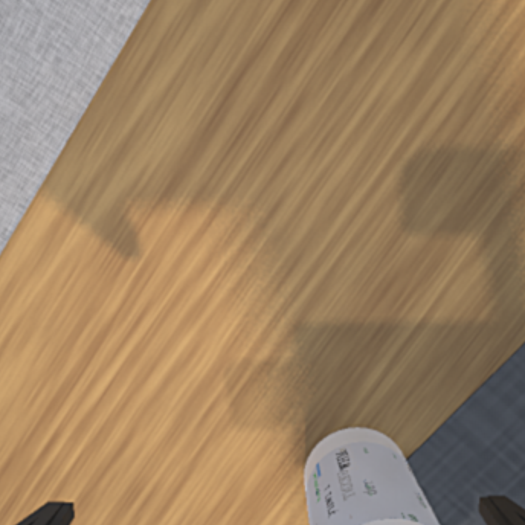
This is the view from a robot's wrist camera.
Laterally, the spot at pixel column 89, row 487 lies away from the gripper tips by 9cm to the left.
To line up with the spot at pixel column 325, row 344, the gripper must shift right.
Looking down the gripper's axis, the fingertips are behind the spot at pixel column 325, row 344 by 12cm.
